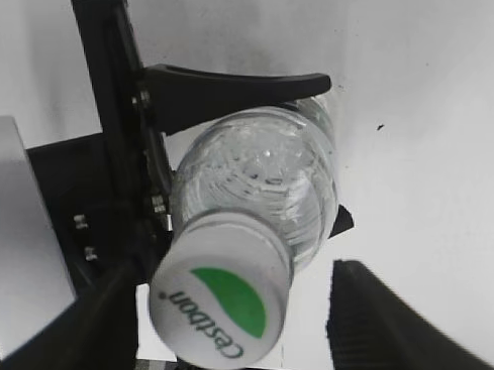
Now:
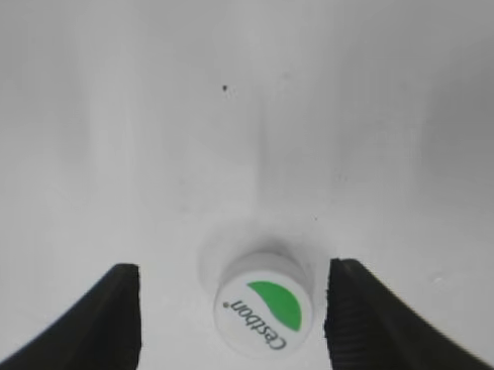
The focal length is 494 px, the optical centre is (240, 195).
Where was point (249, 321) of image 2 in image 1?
out of view
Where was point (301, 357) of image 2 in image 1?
out of view
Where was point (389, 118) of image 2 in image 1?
out of view
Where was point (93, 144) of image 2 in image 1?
out of view
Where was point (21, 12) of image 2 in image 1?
out of view
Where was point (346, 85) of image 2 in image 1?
out of view
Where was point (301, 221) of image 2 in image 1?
out of view
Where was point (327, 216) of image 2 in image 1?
out of view
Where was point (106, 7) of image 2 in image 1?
out of view
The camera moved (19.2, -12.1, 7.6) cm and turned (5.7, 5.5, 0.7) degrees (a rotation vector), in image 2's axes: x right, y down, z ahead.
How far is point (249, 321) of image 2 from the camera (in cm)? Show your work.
In image 1: out of view, so can't triangulate
Depth ~ 15.5 cm
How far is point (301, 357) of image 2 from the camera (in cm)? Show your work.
In image 1: out of view, so can't triangulate
Depth ~ 16.7 cm
